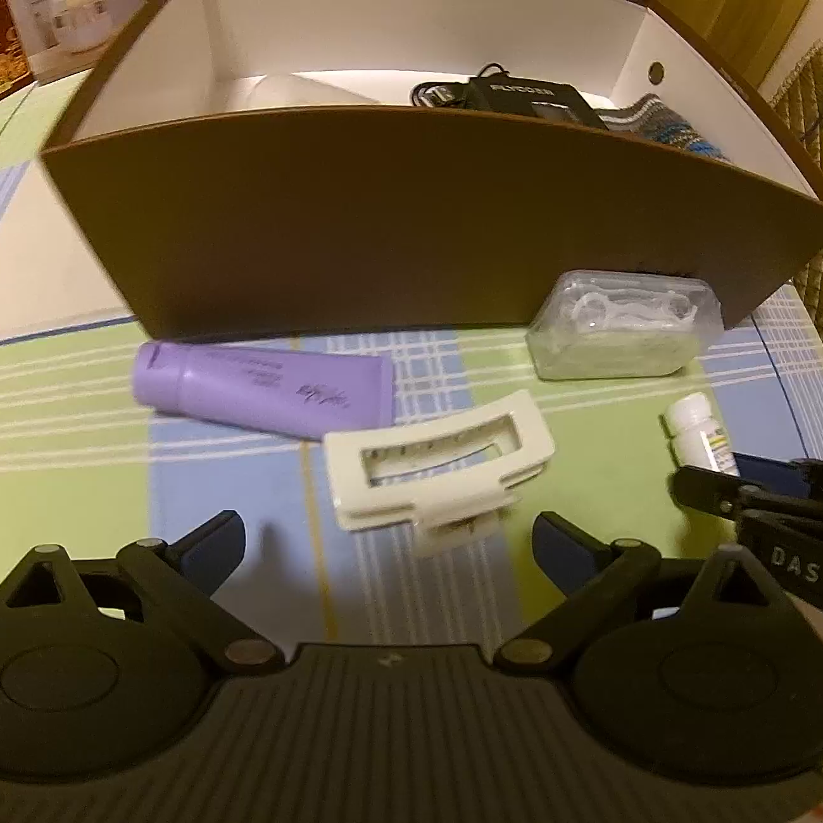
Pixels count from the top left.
Before I pick it up, is the purple tube wider than 6.9 centimetres?
A) No
B) Yes
A
Camera distance of the white clip?
A) 16.3 centimetres
B) 5.8 centimetres
C) 9.7 centimetres
A
Is the box at pixel column 227, row 221 nearer the camera than the small white pill bottle, or is it the reverse?
A) the box
B) the small white pill bottle
A
what depth is the purple tube at
A) 38.5 centimetres
B) 18.8 centimetres
C) 9.2 centimetres
B
How far is it from the purple tube at pixel column 307, row 395 over to the small white pill bottle at pixel column 698, row 435?
A) 8.3 centimetres
B) 17.7 centimetres
B
